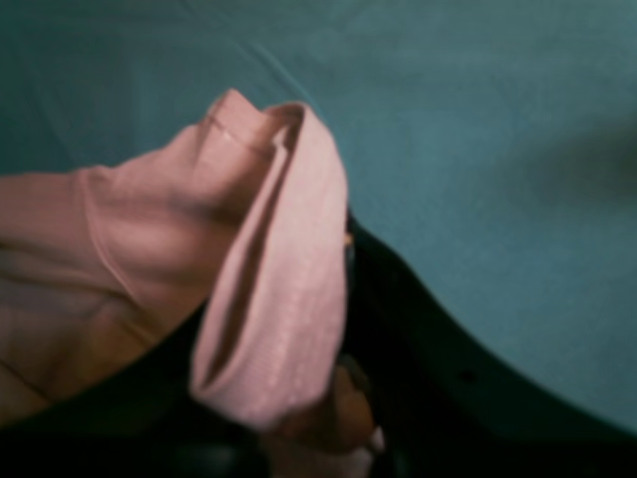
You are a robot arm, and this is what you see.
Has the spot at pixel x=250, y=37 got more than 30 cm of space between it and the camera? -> No.
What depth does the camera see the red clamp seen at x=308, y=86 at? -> The camera can't see the red clamp from here.
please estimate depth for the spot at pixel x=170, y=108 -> 23.6 cm.
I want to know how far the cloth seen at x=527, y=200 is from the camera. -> 17.4 cm.
